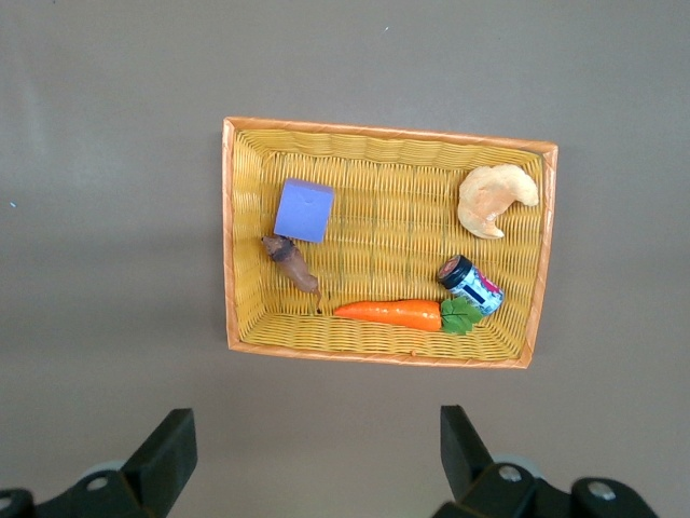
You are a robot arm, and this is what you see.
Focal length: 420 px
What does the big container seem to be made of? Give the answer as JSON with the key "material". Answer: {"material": "wicker"}
What distance is the yellow basket at (229, 239) from the camera at? Use cm. Answer: ~49.2 cm
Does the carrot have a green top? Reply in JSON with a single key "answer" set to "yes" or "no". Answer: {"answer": "yes"}
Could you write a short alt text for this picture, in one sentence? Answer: A rectangular basket on a gray surface holds a handful of small items, seen from above with two black gripper fingers at the bottom edge.
Tell me the distance between the spot at (399, 134) and the yellow basket at (229, 239). Use cm. Answer: ~23.2 cm
